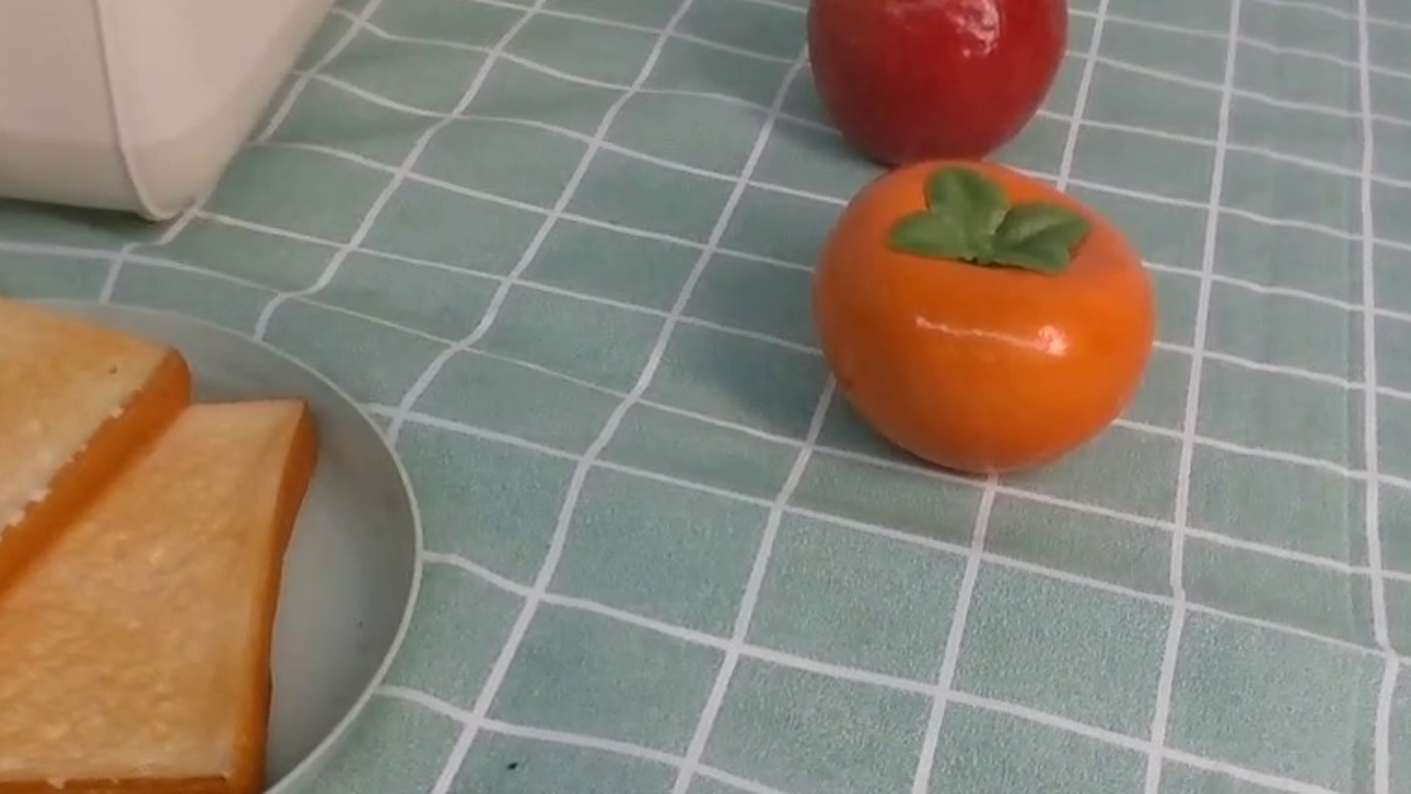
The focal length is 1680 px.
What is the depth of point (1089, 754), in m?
0.369
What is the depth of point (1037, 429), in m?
0.407
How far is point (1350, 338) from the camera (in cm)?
49.0
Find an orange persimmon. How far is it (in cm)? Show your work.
Position in the image: (983, 286)
Edges: (826, 243), (1131, 395)
Size in the image = √((1131 - 826)² + (395 - 243)²) = 341 px
True size ≈ 8.4 cm
Distance from the camera = focal length · true size / size in the image = 1680 · 8.4 / 341 = 41.4 cm
